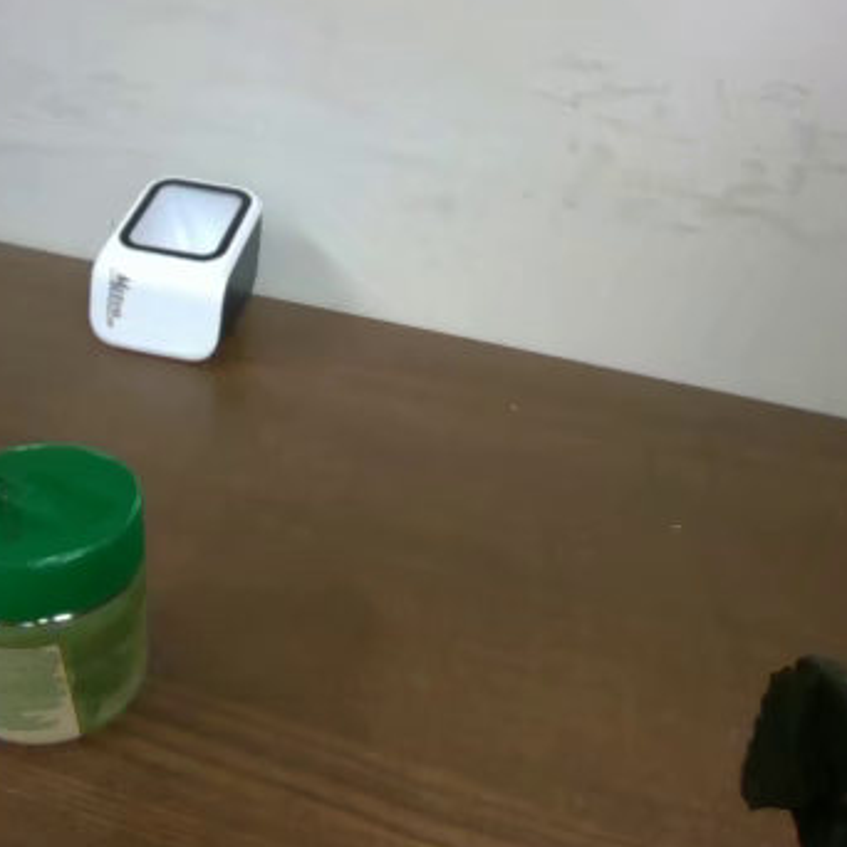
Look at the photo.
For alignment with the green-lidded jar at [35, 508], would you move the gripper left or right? left
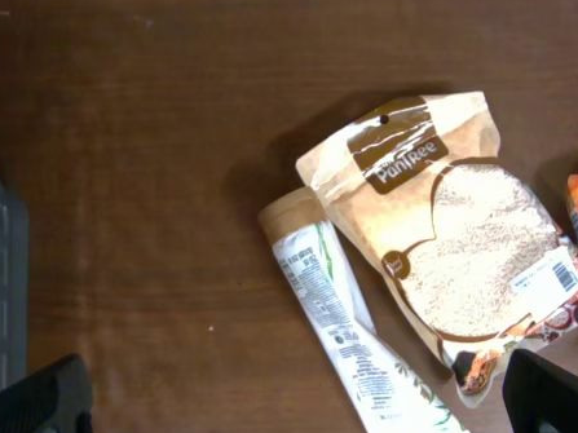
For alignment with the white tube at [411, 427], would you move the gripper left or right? right
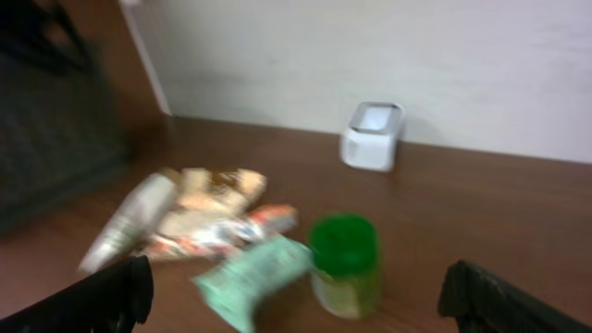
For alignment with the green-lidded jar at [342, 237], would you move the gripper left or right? right
